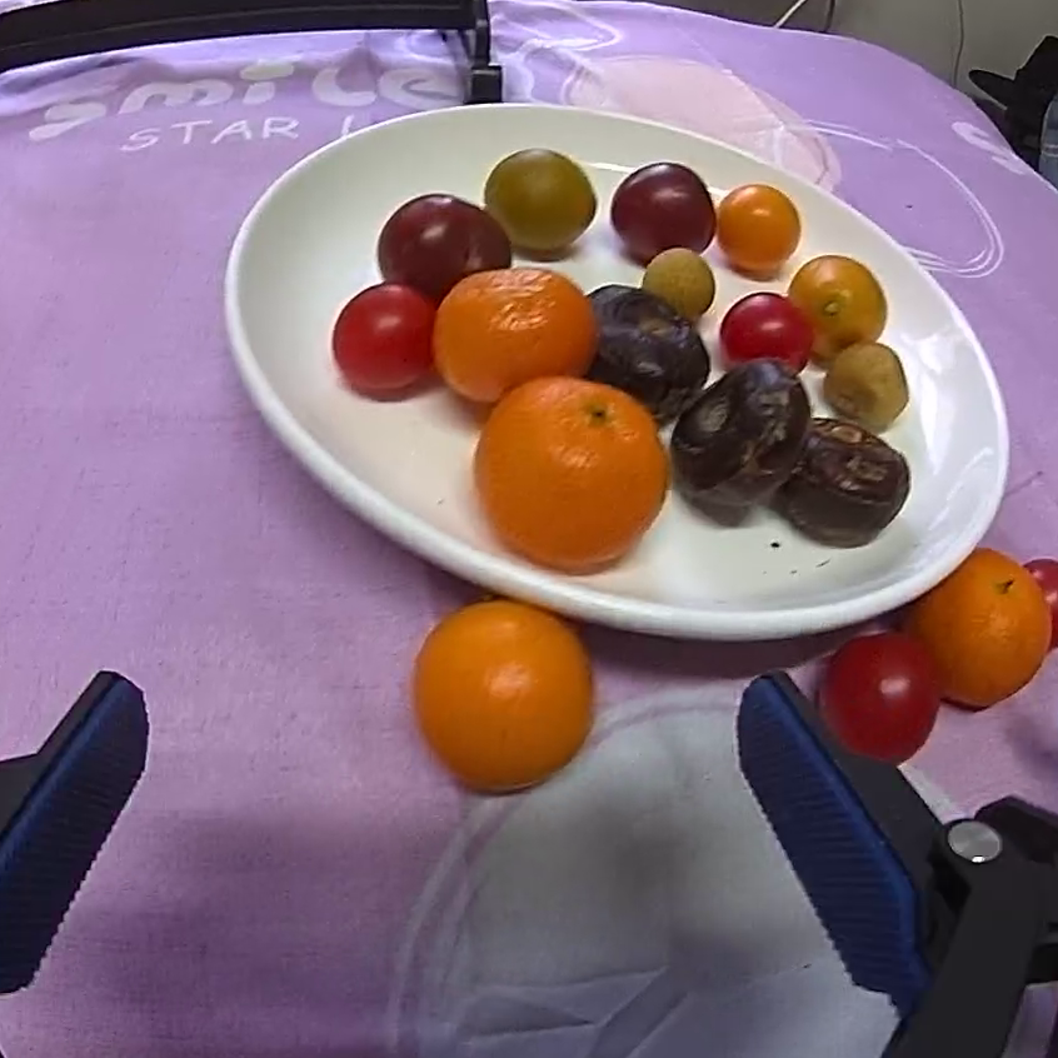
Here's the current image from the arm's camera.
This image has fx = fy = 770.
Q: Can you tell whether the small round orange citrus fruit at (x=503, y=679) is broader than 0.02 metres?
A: Yes
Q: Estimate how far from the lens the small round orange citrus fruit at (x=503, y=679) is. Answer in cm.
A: 14.2
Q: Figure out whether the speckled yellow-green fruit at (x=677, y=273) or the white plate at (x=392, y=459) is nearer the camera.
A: white plate
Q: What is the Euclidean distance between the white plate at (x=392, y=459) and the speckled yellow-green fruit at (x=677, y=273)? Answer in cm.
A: 11.3
